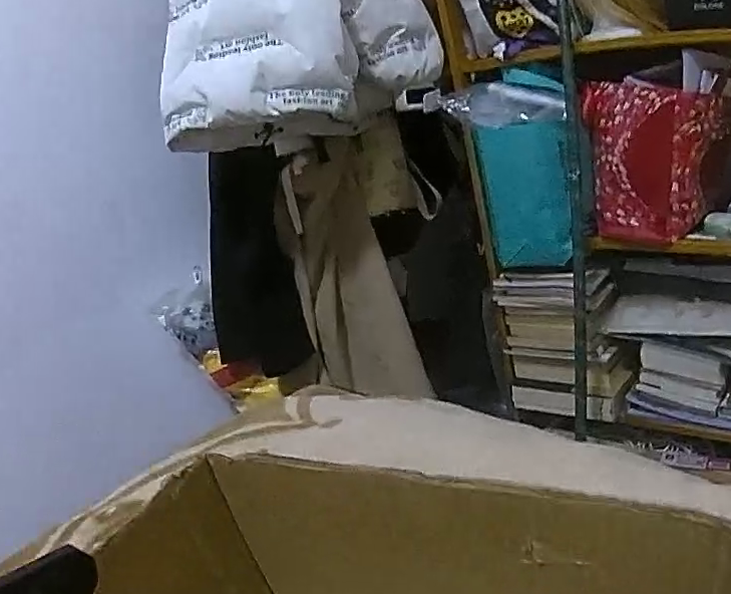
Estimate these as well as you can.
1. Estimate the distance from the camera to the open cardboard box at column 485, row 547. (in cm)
Approx. 22.1 cm.
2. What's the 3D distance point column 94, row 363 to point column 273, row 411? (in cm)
Approx. 73.2 cm.
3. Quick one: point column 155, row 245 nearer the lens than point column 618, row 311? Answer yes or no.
No.
